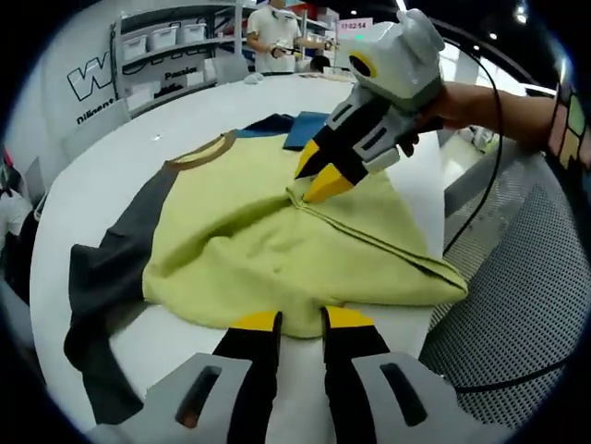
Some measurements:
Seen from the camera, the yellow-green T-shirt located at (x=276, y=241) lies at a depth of 17 centimeters.
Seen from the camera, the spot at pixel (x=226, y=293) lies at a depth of 13 centimeters.
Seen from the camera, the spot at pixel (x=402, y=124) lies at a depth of 13 centimeters.
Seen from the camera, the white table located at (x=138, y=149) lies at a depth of 32 centimeters.
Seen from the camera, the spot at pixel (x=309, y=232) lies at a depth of 17 centimeters.
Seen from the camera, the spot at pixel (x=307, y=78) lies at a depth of 111 centimeters.
